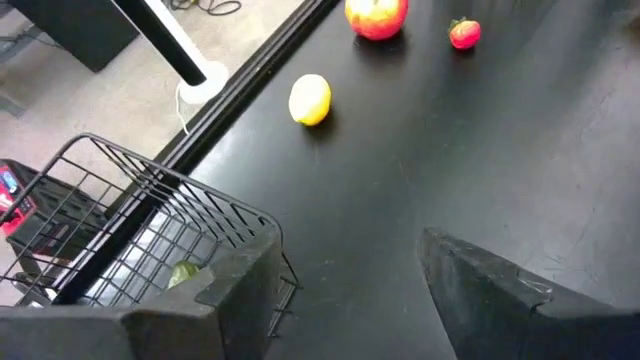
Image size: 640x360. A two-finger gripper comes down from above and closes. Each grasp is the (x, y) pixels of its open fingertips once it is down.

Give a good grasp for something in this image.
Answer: [[284, 107], [347, 108]]

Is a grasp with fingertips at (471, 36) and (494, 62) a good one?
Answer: No

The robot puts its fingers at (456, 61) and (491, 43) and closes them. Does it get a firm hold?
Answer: No

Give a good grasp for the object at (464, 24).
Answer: [[441, 43], [488, 41]]

